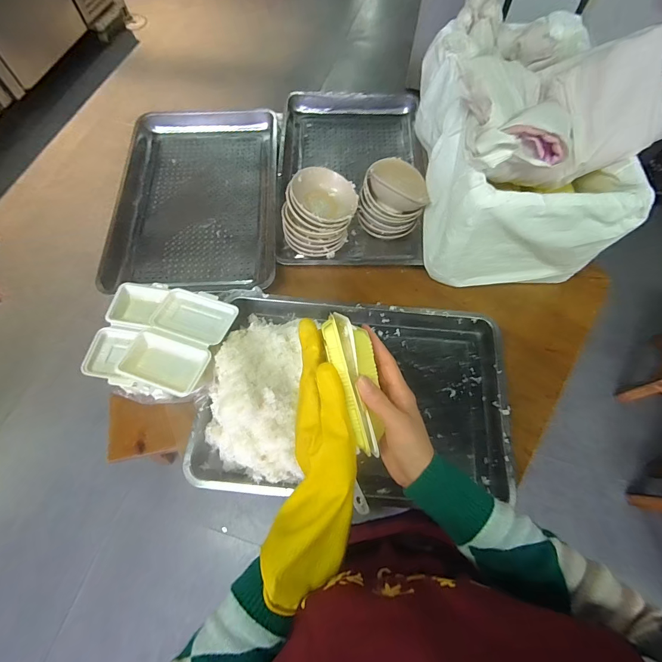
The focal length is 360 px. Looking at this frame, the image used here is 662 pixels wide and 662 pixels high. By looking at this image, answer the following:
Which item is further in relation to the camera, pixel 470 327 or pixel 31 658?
pixel 31 658

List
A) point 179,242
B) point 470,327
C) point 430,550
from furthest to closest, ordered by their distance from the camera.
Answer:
point 179,242 > point 470,327 > point 430,550

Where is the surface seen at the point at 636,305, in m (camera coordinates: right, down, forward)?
(1.524, -0.127, 1.808)

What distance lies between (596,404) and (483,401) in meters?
1.186

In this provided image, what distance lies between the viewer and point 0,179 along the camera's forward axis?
6.599 ft

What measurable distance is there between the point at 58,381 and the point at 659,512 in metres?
2.619

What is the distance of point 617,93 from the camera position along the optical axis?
0.616 m

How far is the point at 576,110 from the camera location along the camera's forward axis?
0.647 m

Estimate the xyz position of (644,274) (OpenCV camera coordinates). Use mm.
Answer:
(1597, -290, 1844)

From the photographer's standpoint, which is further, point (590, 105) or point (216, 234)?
point (216, 234)

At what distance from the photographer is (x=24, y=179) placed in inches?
81.72

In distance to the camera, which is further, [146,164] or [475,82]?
[146,164]

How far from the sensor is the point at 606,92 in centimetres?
61.7

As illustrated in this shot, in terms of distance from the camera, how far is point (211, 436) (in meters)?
0.698

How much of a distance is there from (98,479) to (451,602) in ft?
5.559

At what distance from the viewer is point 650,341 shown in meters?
1.713

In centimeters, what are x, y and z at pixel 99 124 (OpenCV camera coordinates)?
(-143.1, -127.9, 224.1)

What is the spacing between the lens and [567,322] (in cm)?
84.2

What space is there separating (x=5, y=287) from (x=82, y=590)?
54.66 inches

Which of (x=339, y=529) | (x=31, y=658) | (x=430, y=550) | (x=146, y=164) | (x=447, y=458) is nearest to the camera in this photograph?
(x=339, y=529)

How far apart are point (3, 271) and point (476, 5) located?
2143 millimetres

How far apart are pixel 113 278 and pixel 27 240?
1.406 meters

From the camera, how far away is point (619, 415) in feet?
5.139
